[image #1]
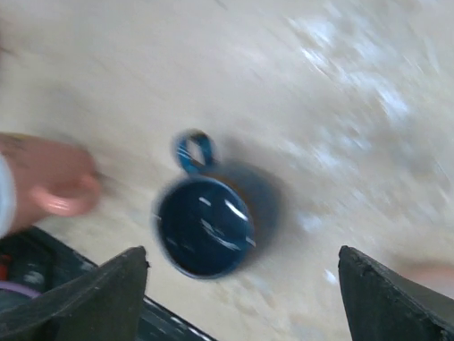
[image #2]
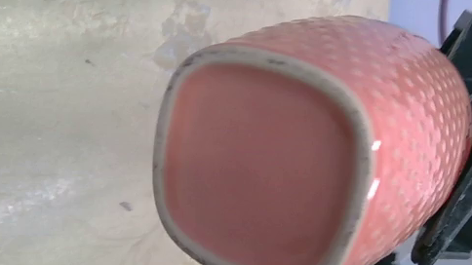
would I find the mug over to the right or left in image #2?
right
